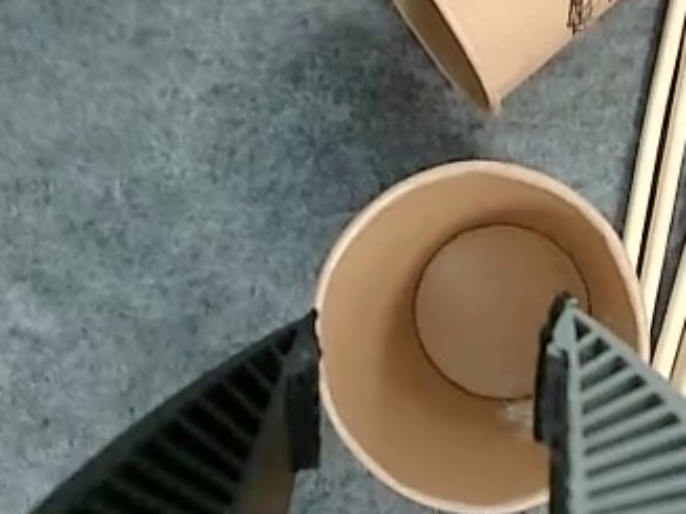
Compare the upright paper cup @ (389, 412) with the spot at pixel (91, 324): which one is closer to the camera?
the upright paper cup @ (389, 412)

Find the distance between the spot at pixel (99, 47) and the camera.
31.8 cm

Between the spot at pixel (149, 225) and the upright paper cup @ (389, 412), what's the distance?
11.9 cm

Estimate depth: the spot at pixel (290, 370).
12.4 cm

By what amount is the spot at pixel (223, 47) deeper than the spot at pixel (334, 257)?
9.8 cm

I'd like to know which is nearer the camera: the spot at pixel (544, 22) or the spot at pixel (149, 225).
the spot at pixel (544, 22)

